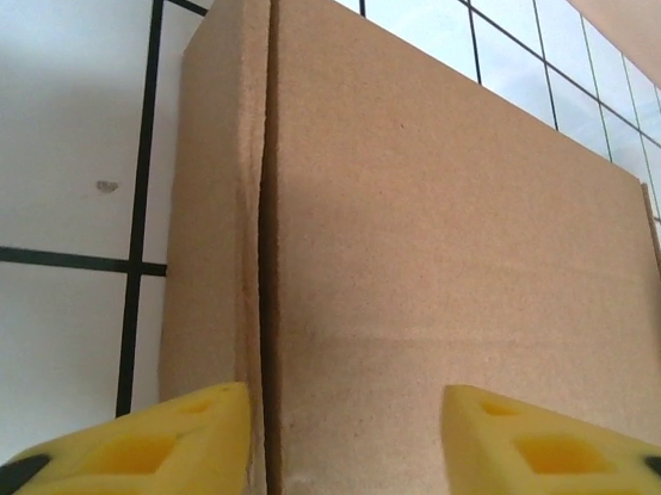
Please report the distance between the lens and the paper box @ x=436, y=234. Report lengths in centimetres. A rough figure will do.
About 17 centimetres

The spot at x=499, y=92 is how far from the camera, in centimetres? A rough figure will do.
About 31 centimetres

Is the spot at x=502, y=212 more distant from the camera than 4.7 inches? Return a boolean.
True

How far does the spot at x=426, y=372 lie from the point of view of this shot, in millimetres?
About 147 millimetres

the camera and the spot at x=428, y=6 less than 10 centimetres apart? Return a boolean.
False

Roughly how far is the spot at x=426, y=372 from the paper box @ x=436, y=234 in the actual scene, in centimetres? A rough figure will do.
About 5 centimetres

